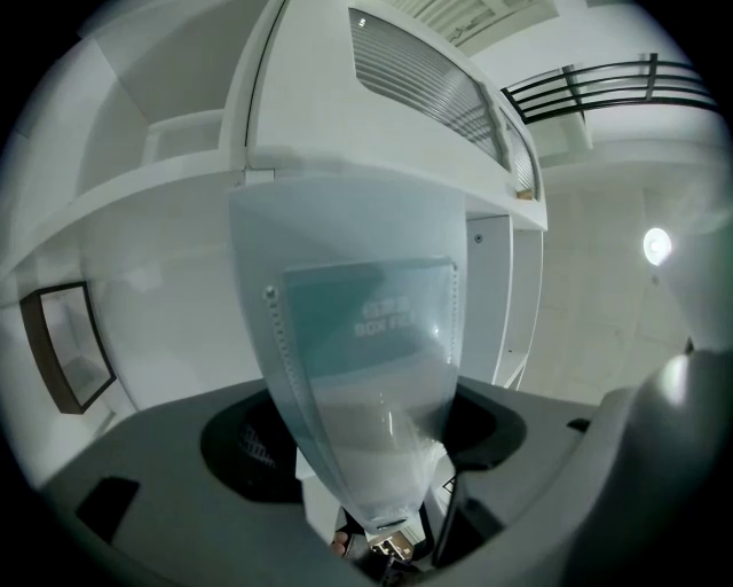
Estimate the true distance between the file seen at (355, 343) and point (383, 242). I need it in m. Roughly is fine. 0.04
Find the real distance, not the image one, between point (507, 378) and point (356, 392). I need it in m. Roughly is fine. 0.49
Please report the distance between the lens and the file seen at (355, 343). I need it in m. Roughly is fine. 0.07
Depth estimate for point (331, 264), please. I need it in m. Roughly is fine. 0.06
Seen from the camera, which is farther off, point (383, 242) or point (489, 305)? point (489, 305)
